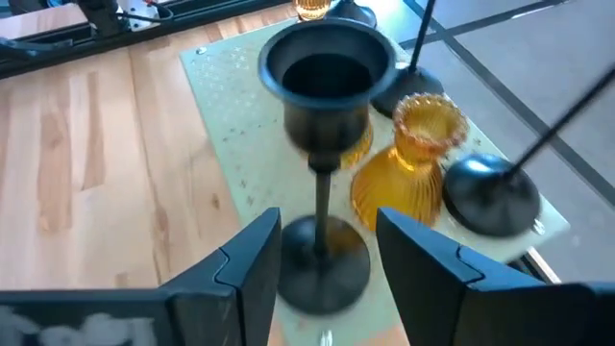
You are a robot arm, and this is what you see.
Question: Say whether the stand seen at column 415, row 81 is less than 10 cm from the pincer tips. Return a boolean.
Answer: False

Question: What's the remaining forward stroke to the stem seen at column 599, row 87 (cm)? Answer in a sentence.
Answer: Along where the gripper points, the separation between its tips and the stem seen at column 599, row 87 is 4.8 cm.

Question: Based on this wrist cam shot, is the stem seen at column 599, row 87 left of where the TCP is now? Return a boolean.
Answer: False

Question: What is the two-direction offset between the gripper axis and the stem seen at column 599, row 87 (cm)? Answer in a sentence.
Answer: The alignment correction needed for the stem seen at column 599, row 87 in the gripper's frame is 12.1 cm to the right and 4.2 cm up.

